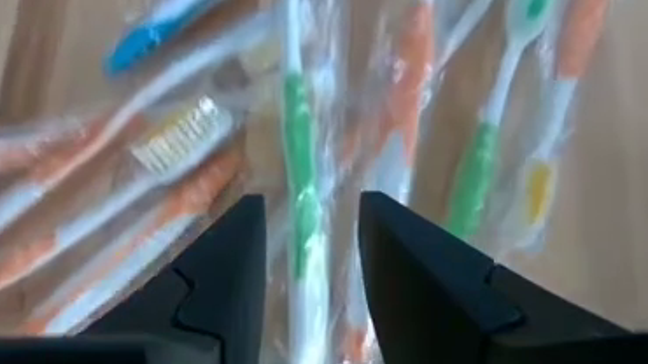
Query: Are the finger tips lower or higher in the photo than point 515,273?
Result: Higher.
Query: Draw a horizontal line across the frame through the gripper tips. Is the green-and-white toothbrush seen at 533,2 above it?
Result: Yes.
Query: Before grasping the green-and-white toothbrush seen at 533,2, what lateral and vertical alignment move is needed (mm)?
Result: Right by 85 millimetres, up by 22 millimetres.
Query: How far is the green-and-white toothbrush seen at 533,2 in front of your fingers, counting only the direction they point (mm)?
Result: 108 millimetres.
